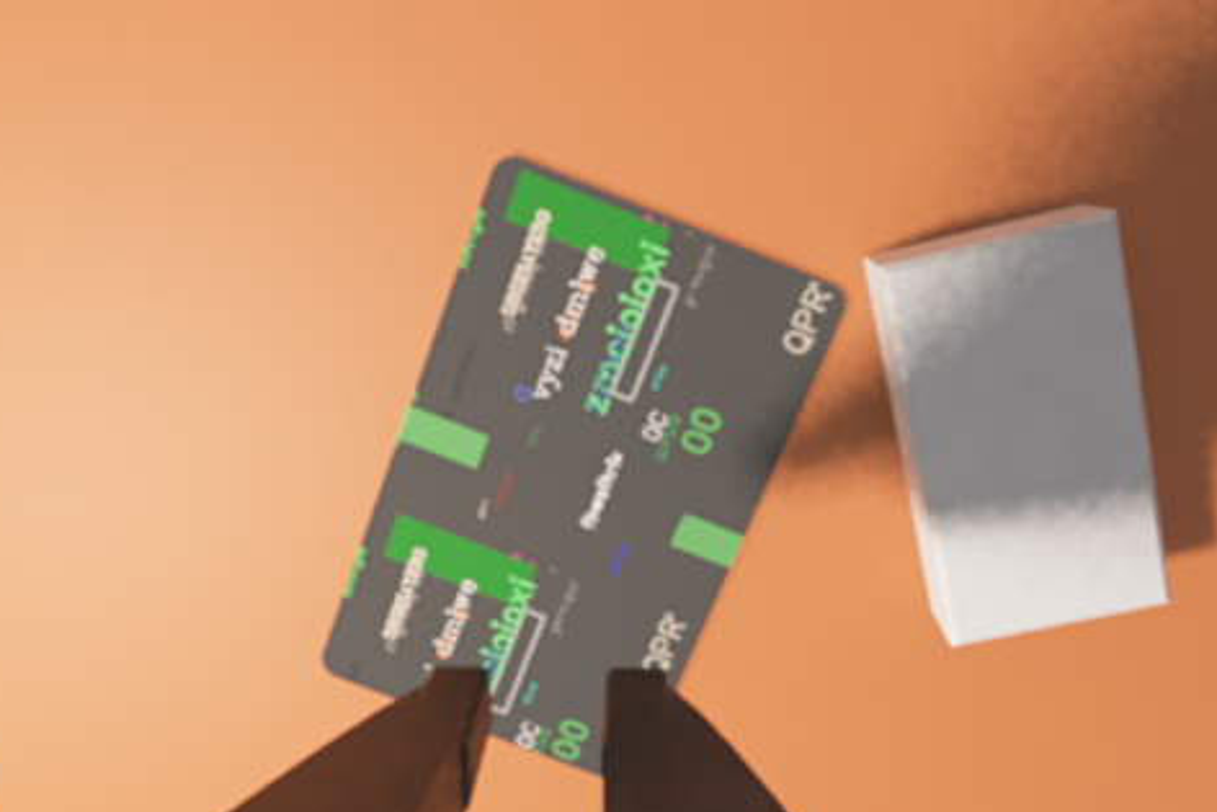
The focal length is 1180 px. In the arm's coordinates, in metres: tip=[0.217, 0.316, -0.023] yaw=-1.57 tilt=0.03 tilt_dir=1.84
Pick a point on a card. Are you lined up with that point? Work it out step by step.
Card: at (578, 454)
Spot straight below the gripper: (587, 544)
Error right in the picture ~ -0.001 m
Error up in the picture ~ 0.014 m
Picture right, in the arm's axes = (cos(yaw), sin(yaw)) = (cos(-1.57), sin(-1.57)) = (0.001, -1.000)
Picture up, in the arm's axes = (-sin(yaw), cos(yaw)) = (1.000, 0.001)
Move = error right * picture right + error up * picture up = -0.001 * (0.001, -1.000) + 0.014 * (1.000, 0.001) = (0.014, 0.001) m
New position = tip + move = (0.217, 0.316) + (0.014, 0.001) = (0.231, 0.317) m
Distance to move = sqrt(0.014**2 + 0.001**2) = 0.014 m
Lined up (within 0.02 m)? 0.014 < 0.02, so yes
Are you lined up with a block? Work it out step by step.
Block: at (1022, 424)
Spot straight below the gripper: (587, 544)
Error right in the picture ~ 0.059 m
Error up in the picture ~ 0.023 m
Picture right, in the arm's axes = (cos(yaw), sin(yaw)) = (cos(-1.57), sin(-1.57)) = (0.001, -1.000)
Picture up, in the arm's axes = (-sin(yaw), cos(yaw)) = (1.000, 0.001)
Move = error right * picture right + error up * picture up = 0.059 * (0.001, -1.000) + 0.023 * (1.000, 0.001) = (0.023, -0.059) m
New position = tip + move = (0.217, 0.316) + (0.023, -0.059) = (0.240, 0.257) m
Distance to move = sqrt(0.023**2 + (-0.059)**2) = 0.063 m
Lined up (within 0.02 m)? 0.063 >= 0.02, so no
